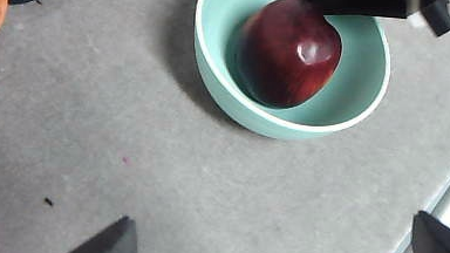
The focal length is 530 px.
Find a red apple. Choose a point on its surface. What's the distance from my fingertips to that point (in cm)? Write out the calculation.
Where the fingertips would meet: at (280, 229), depth ≈ 12.3 cm
Red apple: at (288, 47), depth ≈ 30.5 cm
Ahead = object depth - fingertip depth = 30.5 - 12.3 = 18.2 cm
Right of the fingertips ≈ 0.6 cm
Down from the fingertips ≈ -6.1 cm
Total distance = √(ahead² + right² + down²) = √(18.2² + 0.6² + (-6.1)²) = 19.2 cm
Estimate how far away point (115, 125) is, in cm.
30.0
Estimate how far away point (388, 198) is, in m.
0.346
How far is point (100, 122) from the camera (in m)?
0.298
